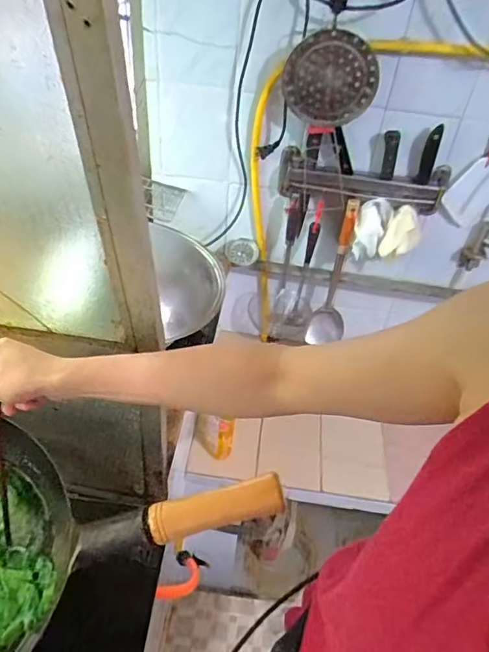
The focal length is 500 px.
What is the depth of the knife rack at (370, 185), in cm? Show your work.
Edge pixels: (279, 168), (436, 210)
True span ≈ 33.2 cm
Span in pixels = √((436 - 279)² + (210 - 168)²) = 163 px
Distance from the camera = focal length × true span / span in pixels = 500 × 33.2 / 163 = 101.8 cm
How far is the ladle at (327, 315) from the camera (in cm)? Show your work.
Edge pixels: (358, 199), (311, 345)
True span ≈ 34.9 cm
Span in pixels = √((358 - 311)² + (345 - 199)²) = 153 px
Distance from the camera = focal length × true span / span in pixels = 500 × 34.9 / 153 = 114.1 cm
